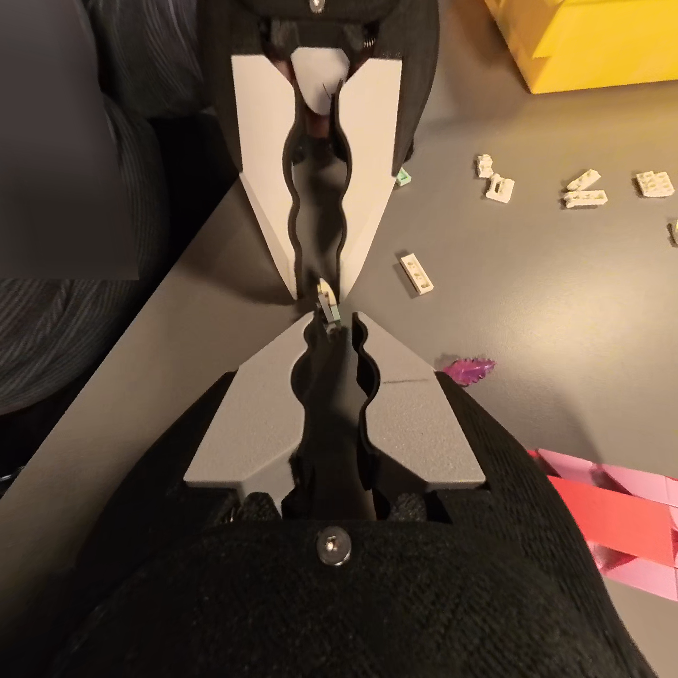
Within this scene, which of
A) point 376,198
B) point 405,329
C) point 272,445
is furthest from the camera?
point 405,329

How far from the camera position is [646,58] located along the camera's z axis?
201mm

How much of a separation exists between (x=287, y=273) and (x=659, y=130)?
27.8cm

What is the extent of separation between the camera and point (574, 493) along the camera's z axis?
0.310ft

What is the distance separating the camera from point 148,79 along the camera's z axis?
0.238 m

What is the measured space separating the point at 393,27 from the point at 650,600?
247 mm

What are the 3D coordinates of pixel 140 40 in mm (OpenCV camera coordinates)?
(-146, -219, 217)

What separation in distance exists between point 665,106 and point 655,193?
90 mm

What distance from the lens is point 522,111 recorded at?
215mm

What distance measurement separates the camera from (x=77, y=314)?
212 millimetres

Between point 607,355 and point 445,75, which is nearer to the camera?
point 607,355

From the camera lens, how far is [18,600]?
120 mm

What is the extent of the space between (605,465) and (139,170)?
0.338 meters

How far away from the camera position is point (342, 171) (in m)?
0.199

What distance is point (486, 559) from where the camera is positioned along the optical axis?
0.048m

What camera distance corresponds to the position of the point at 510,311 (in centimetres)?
16.2

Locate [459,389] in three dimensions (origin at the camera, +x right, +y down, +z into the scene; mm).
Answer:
(36, 15, 88)

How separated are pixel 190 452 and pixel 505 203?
0.215 m

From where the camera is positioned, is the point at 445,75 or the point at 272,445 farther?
the point at 445,75

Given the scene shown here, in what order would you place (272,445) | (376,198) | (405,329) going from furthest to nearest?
(405,329) > (376,198) > (272,445)

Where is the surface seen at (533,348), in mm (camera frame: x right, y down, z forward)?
(102, 5, 155)

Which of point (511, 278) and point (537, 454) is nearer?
point (537, 454)

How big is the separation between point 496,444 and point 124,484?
8.5 centimetres
